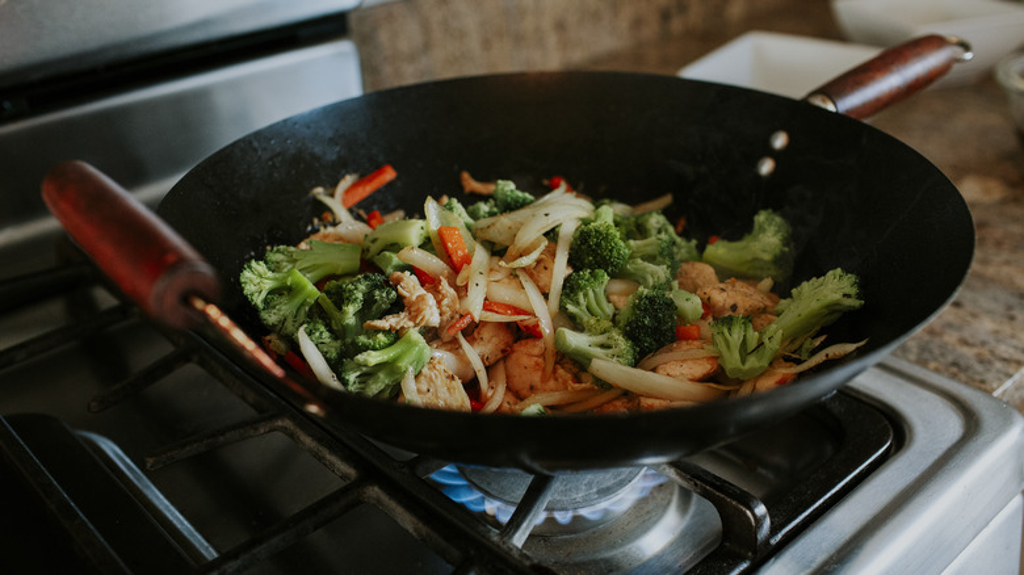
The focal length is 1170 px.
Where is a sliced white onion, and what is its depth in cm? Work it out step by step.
Pixel: (653, 382)
Edge pixels: (587, 368), (717, 397)
Apparent span = √((717 - 587)² + (397 - 368)²) = 133 px
Physical span ≈ 5.4 cm
Distance from the camera = focal length · physical span / apparent span = 1170 · 5.4 / 133 = 47.5 cm
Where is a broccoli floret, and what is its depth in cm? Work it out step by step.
Pixel: (814, 306)
Edge pixels: (766, 335), (857, 277)
Apparent span = √((857 - 766)² + (335 - 277)²) = 108 px
Physical span ≈ 4.6 cm
Distance from the camera = focal length · physical span / apparent span = 1170 · 4.6 / 108 = 49.8 cm
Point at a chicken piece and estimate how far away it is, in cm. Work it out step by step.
Pixel: (737, 298)
Edge pixels: (695, 293), (777, 302)
Apparent span = √((777 - 695)² + (302 - 293)²) = 82 px
Physical span ≈ 3.8 cm
Distance from the camera = focal length · physical span / apparent span = 1170 · 3.8 / 82 = 54.2 cm
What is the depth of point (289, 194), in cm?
56.8
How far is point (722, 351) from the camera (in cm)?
49.0
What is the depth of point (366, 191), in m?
0.587
